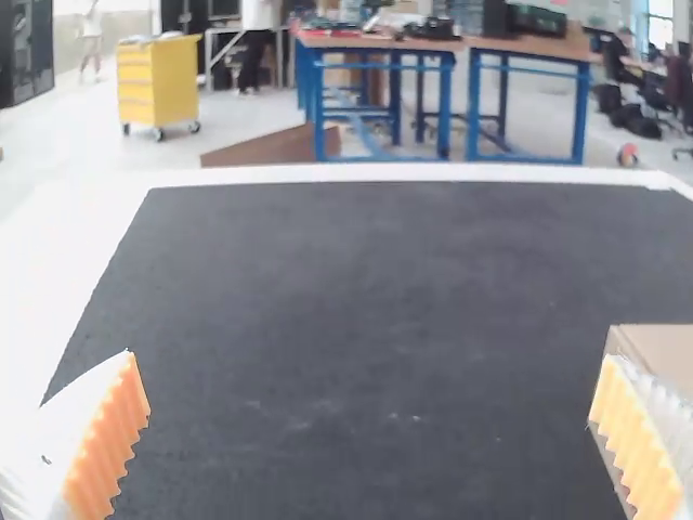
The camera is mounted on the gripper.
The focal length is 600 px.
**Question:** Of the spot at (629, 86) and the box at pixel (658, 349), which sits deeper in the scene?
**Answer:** spot at (629, 86)

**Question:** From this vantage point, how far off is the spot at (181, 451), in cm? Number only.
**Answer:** 38.3

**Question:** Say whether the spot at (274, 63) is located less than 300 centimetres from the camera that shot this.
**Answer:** no

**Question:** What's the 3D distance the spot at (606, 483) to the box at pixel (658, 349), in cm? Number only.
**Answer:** 10.0

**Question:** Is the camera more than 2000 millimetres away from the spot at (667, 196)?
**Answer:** no

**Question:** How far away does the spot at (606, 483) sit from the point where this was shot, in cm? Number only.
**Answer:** 36.5

